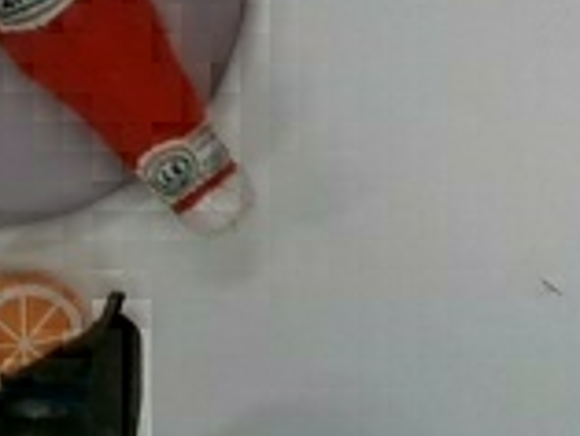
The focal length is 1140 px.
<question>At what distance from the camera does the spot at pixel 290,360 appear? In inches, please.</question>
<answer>Roughly 18.9 inches.</answer>
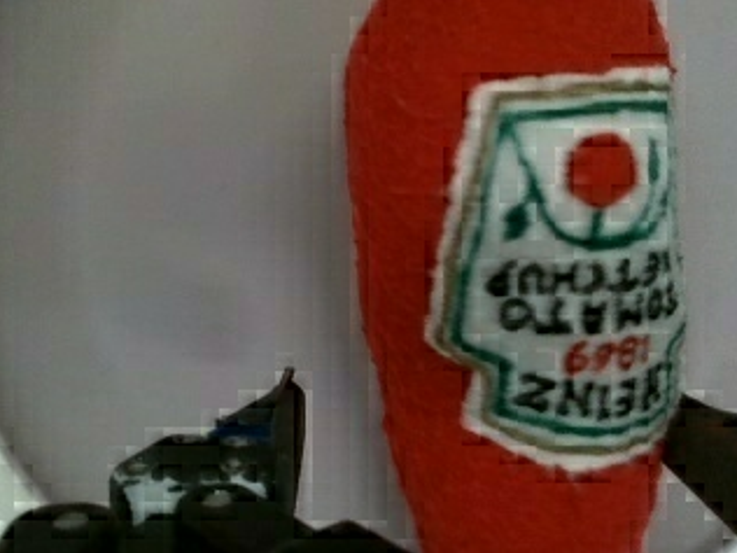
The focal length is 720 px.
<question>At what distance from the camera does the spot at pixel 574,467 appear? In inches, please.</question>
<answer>Roughly 5.6 inches.</answer>
